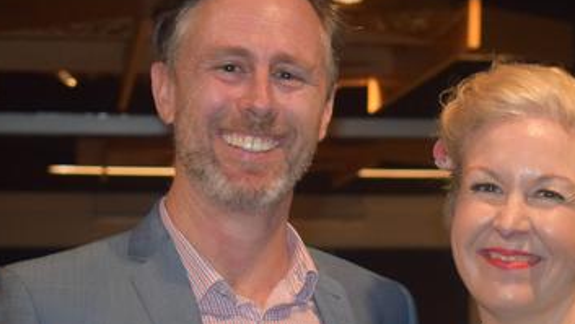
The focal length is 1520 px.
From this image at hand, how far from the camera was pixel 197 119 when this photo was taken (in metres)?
2.34

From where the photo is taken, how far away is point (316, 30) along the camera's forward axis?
95.7 inches

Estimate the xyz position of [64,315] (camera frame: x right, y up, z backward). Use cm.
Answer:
(-32, -22, -219)

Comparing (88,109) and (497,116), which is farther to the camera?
(88,109)

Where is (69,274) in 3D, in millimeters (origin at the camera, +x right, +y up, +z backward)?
(-319, -165, -2242)

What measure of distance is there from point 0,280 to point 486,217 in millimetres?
705

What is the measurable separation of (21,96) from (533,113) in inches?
133

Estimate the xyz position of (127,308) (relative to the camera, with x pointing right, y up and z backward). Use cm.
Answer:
(-23, -22, -225)

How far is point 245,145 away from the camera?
230 cm

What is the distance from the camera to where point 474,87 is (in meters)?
2.31

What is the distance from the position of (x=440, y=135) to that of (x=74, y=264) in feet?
1.96

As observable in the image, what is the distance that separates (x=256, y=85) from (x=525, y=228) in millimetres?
470

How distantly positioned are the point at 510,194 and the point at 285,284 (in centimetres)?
41

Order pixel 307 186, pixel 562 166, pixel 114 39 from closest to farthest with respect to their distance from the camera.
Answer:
1. pixel 562 166
2. pixel 114 39
3. pixel 307 186

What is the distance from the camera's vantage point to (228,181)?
231cm

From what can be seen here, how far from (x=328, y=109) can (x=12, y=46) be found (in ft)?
9.88

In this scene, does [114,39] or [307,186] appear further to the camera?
[307,186]

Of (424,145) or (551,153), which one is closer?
(551,153)

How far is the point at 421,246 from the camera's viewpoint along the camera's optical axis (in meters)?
6.37

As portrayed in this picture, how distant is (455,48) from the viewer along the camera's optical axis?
5.12 m

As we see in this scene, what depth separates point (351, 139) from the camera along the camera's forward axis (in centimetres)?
570

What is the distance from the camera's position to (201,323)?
7.41 ft

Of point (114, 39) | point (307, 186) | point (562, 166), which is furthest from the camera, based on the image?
point (307, 186)
